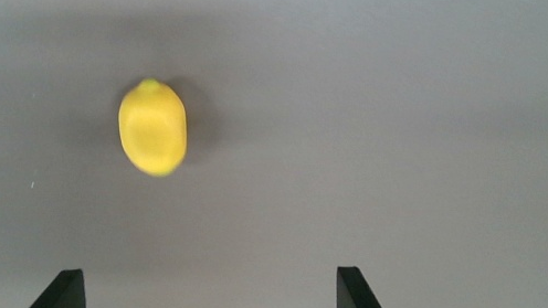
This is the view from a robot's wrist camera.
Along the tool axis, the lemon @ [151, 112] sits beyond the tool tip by 22 centimeters.
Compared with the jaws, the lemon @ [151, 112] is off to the left.
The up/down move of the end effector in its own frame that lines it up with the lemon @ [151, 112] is 4 centimeters up.
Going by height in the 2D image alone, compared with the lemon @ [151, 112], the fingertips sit lower.
